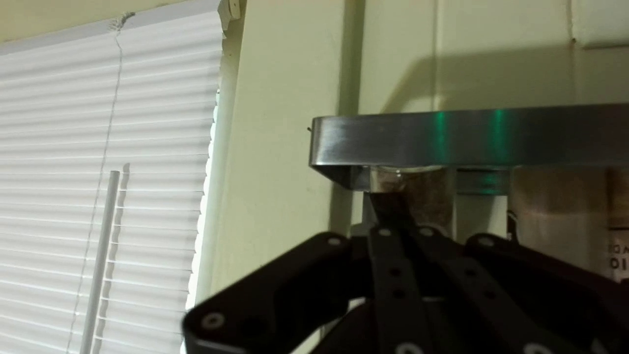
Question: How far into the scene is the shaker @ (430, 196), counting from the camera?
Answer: 16.9 cm

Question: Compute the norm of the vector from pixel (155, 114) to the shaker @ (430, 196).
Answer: 38.5 cm

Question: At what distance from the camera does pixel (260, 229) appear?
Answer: 25.5 cm

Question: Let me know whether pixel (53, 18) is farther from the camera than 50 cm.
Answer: yes

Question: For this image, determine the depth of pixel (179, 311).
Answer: 38.2 cm

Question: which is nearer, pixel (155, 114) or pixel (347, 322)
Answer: pixel (347, 322)

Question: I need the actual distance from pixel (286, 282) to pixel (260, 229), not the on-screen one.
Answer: 16.0 cm

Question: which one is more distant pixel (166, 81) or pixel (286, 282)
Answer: pixel (166, 81)

